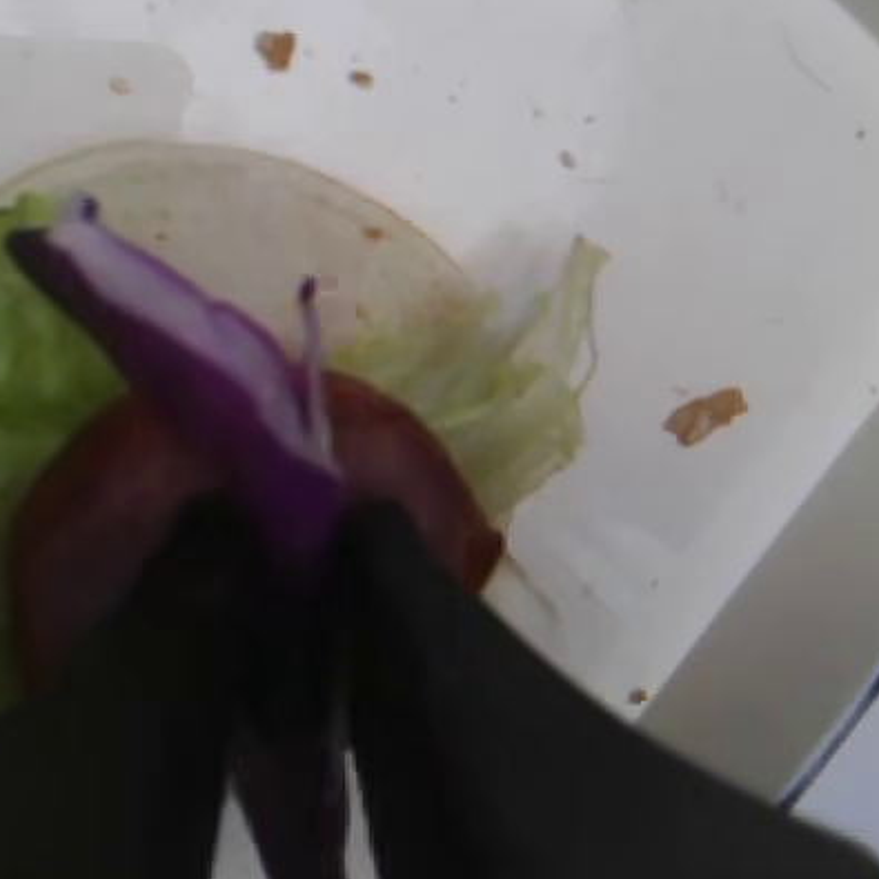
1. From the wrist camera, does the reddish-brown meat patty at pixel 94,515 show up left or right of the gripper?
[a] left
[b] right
[a] left
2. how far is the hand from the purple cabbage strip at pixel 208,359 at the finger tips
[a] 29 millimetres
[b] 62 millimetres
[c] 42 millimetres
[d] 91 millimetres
[a] 29 millimetres
